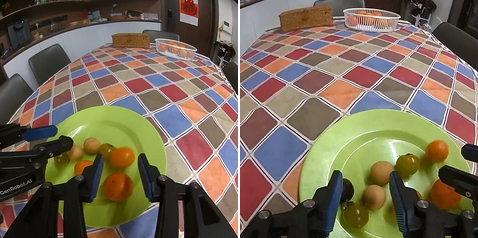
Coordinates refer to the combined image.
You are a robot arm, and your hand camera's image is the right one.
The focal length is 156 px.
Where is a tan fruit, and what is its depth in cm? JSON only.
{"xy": [373, 197], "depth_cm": 14.9}
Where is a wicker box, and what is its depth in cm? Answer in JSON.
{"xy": [305, 19], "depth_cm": 51.8}
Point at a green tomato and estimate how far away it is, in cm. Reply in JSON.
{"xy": [407, 164], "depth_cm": 17.3}
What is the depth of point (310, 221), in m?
0.071
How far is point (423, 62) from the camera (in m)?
0.400
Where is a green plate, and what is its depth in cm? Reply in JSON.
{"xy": [342, 140], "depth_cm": 19.9}
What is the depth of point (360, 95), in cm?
27.6
